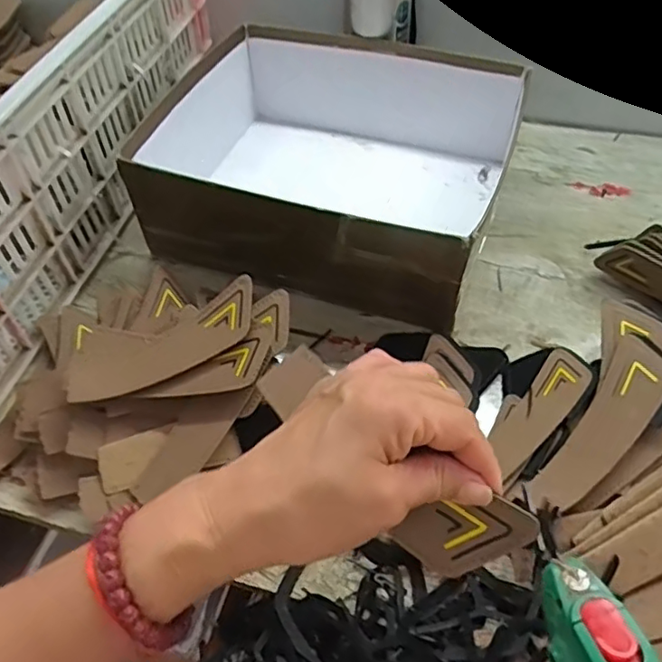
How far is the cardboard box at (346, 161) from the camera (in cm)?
59.7
